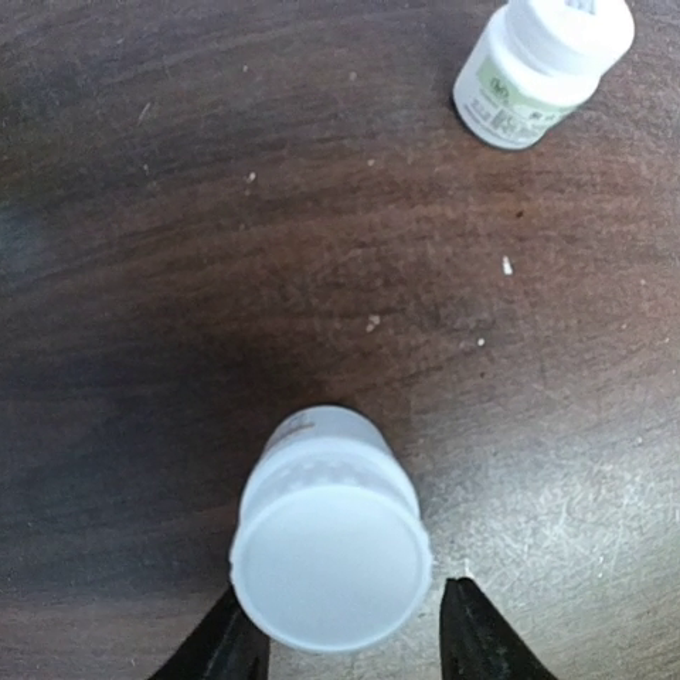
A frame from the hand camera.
In the left-right direction, the round white cap located at 332,563 is displaced from the claw by 3 mm left.
Relative to where the gripper currently aims, the white bottle located at 540,57 lies 37 mm right and 109 mm up.
The forward distance from the fingertips along the tool axis to the white bottle located at 540,57 is 34 mm.
In the camera picture, the jaws need to travel toward the round white cap located at 332,563 by going up.
